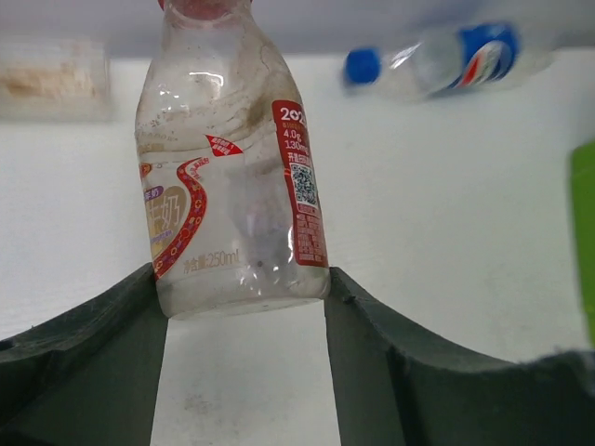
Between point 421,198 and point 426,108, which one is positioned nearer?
point 421,198

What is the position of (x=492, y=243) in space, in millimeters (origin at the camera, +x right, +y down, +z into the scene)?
(182, 20, 396)

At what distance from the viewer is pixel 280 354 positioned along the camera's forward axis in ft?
0.947

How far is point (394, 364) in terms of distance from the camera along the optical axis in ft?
0.223

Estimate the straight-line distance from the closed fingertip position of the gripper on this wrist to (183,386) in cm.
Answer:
15.2

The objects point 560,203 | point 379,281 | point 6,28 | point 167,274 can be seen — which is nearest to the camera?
point 167,274

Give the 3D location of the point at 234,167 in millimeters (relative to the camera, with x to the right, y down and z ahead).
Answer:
(-19, -17, 121)

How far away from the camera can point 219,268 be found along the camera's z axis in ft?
0.368

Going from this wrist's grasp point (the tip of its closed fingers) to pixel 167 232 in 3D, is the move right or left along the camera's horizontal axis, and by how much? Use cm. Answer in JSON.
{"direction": "left", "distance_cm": 2.0}

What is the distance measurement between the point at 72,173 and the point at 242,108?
0.639ft

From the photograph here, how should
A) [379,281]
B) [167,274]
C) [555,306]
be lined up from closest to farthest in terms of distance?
[167,274] < [379,281] < [555,306]

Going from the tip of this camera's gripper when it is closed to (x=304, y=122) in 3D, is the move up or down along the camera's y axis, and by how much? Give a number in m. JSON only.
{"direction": "up", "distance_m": 0.052}

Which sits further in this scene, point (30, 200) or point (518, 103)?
point (518, 103)

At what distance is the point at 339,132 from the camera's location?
36.2 centimetres

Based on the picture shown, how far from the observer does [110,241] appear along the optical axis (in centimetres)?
26.3

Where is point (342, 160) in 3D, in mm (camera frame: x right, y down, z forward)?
(38, -54, 355)

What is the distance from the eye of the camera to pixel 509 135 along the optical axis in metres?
0.447

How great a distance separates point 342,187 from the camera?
348 millimetres

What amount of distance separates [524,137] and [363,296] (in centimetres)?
42.5

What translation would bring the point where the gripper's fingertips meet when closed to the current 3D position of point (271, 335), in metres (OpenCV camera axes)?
(0.000, 0.063, 0.142)

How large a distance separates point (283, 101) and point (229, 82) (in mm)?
19

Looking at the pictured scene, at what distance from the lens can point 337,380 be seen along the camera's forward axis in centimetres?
11.9

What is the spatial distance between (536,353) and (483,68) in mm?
266

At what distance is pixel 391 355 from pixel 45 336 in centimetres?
6.7

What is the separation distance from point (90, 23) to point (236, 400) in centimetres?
28.0

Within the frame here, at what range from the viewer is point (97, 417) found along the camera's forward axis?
3.00 inches
